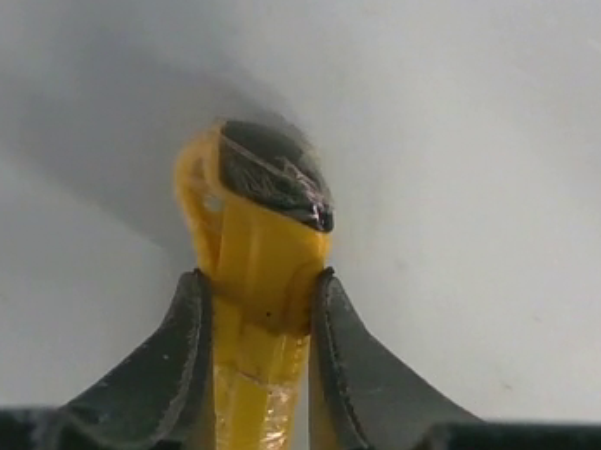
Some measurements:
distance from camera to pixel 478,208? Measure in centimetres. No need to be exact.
15cm.
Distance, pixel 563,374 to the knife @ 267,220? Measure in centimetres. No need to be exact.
8cm.
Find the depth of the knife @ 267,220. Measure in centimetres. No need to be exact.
13cm.
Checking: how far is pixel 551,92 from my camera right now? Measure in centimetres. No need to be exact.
13cm.
